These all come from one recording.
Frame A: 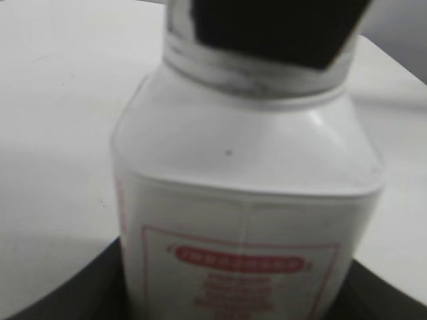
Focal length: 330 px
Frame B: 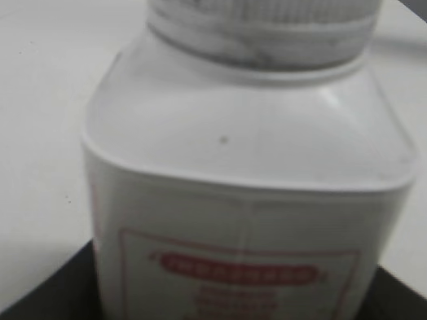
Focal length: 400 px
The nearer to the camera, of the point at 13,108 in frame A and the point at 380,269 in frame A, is the point at 380,269 in frame A.
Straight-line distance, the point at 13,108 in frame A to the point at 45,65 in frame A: 8 centimeters.
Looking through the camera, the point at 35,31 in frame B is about 31 centimeters away.
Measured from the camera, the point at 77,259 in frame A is 14 centimeters away.
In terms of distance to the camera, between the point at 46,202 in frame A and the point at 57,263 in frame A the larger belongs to the point at 46,202 in frame A.
